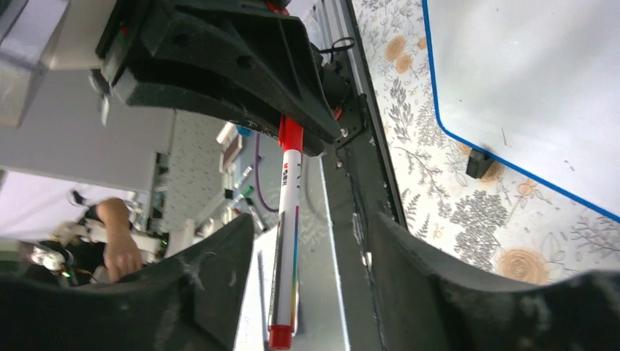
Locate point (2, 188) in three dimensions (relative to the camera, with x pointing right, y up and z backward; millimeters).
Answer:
(-2548, -74, -2569)

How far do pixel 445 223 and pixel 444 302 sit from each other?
32.4cm

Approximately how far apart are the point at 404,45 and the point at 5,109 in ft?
1.559

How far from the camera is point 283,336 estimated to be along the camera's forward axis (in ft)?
0.392

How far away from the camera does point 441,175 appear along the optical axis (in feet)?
1.246

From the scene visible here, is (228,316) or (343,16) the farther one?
(343,16)

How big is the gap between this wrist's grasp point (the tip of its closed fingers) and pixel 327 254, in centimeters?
37.5

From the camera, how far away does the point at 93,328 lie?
47 mm

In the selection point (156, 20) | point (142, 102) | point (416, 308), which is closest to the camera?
point (416, 308)

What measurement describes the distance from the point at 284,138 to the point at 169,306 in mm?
131

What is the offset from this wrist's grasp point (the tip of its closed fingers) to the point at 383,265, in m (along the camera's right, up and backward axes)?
(0.028, -0.015, 0.028)

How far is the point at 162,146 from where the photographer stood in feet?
7.936

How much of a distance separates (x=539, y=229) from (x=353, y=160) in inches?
10.89

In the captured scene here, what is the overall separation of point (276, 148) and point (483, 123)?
1.660ft

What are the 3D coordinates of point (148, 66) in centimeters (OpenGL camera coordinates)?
(-8.0, 5.4, -15.1)

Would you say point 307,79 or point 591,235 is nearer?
point 307,79

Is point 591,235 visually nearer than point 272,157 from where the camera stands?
Yes

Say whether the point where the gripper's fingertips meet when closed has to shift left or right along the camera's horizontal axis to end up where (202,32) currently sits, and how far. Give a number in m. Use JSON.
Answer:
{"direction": "left", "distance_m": 0.046}

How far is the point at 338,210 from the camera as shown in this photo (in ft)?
1.677

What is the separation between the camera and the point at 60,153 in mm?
2052

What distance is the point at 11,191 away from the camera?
2600 millimetres

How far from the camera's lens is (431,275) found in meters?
0.076

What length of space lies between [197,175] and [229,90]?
7.688 ft

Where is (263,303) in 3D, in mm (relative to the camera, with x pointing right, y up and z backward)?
(-97, -243, -618)

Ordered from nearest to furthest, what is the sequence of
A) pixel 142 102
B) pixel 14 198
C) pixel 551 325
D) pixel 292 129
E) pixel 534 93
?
pixel 551 325, pixel 142 102, pixel 292 129, pixel 534 93, pixel 14 198

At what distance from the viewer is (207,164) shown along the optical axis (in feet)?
8.121

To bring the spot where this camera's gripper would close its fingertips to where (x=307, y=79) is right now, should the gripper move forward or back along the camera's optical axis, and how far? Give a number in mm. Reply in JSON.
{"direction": "forward", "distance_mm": 54}
